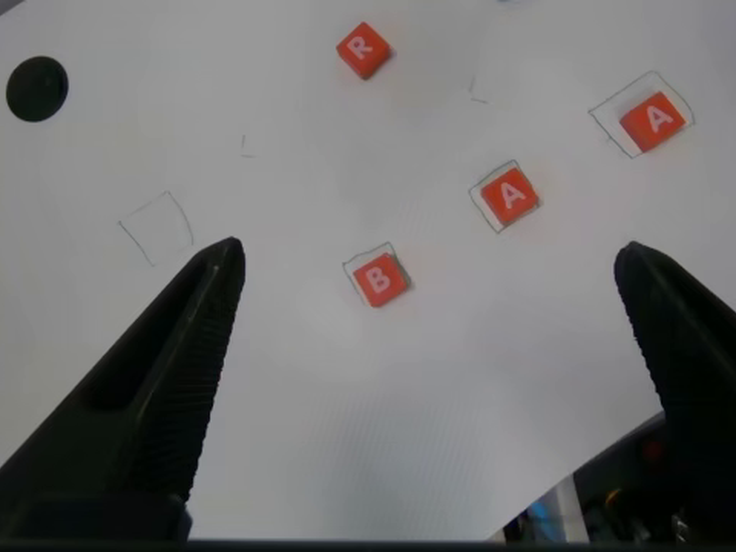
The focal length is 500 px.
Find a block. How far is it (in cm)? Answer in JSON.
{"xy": [364, 48], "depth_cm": 37.6}
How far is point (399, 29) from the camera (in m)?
0.391
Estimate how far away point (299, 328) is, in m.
0.377
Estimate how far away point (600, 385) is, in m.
0.348
